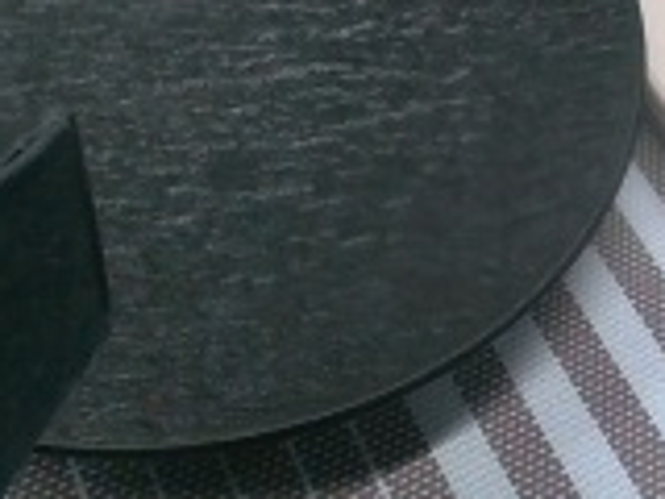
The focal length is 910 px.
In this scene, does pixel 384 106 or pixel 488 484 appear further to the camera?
pixel 384 106

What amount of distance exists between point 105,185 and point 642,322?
0.392 ft

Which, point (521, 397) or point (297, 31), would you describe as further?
point (297, 31)

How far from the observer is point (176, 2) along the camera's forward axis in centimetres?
22.6

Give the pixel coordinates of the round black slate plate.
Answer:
[155, 68]

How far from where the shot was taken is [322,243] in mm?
189

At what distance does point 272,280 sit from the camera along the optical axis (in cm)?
18.5

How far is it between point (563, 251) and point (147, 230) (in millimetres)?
85

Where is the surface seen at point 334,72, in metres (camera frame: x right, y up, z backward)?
(0.001, 0.041, -0.214)

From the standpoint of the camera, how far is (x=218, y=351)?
0.578 feet

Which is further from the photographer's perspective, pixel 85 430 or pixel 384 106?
pixel 384 106

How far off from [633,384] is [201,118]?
0.112 metres

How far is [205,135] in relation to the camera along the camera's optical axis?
8.14 inches

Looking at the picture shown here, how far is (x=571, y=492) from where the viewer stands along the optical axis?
178 millimetres

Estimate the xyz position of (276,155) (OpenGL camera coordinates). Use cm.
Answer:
(-1.1, 2.1, -20.3)

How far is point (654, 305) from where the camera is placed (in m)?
0.197

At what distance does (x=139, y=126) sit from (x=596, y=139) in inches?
3.97

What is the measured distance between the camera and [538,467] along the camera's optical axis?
0.593 feet
